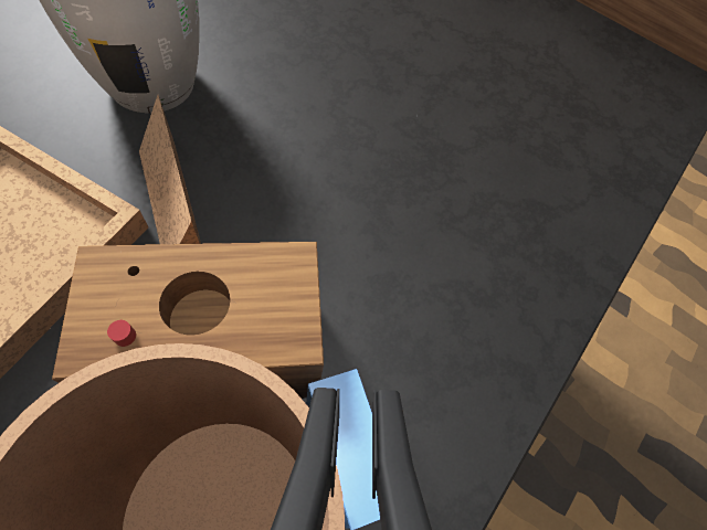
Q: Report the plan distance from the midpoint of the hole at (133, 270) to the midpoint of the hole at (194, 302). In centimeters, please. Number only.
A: 3.4
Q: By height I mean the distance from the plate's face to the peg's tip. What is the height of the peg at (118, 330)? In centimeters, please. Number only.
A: 0.8
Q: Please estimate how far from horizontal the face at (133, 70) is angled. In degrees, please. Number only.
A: 82
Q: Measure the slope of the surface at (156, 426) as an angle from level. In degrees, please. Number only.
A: 89
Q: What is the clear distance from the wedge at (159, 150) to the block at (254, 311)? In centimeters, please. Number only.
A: 2.2
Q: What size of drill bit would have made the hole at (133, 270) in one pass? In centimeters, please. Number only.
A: 0.5
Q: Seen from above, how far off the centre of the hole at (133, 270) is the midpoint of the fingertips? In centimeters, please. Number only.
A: 12.1
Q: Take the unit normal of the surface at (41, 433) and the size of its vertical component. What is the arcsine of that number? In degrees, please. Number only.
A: 1
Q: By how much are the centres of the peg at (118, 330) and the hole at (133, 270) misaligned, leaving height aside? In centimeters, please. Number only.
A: 3.2
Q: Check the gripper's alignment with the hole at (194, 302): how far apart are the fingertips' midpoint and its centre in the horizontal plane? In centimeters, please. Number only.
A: 8.9
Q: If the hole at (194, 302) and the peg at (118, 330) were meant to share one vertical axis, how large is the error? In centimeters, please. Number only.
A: 3.2
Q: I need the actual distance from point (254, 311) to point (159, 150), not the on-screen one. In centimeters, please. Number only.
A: 15.1
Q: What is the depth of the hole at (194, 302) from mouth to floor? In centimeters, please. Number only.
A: 2.2
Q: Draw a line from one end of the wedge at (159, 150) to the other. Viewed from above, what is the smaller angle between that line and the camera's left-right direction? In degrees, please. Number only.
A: 69
